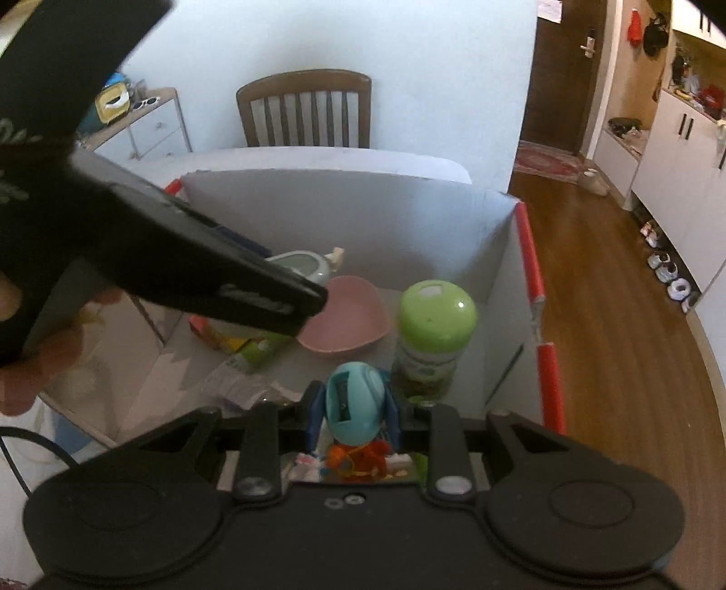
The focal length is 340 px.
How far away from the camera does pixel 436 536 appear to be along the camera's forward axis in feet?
0.145

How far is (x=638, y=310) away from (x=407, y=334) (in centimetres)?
169.9

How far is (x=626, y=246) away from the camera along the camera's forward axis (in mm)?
1519

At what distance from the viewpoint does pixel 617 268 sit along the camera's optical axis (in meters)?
1.398

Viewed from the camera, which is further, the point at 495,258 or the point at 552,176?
the point at 552,176

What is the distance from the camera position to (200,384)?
241 millimetres

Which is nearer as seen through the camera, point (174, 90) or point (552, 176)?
point (174, 90)

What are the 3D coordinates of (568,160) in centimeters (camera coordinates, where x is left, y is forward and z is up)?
(-173.3, 215.1, 122.0)

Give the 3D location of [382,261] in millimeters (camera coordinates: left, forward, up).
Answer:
(-22, 279, 40)

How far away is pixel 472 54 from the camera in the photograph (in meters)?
0.799

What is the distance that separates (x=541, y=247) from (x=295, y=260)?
5.356ft

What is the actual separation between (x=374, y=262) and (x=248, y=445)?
0.742ft

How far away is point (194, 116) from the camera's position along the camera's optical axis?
1078mm

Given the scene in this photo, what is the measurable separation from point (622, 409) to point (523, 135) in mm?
2256

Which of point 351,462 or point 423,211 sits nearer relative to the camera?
point 351,462

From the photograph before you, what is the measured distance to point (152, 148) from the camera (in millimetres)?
958

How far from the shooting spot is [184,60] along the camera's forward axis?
88.5 cm
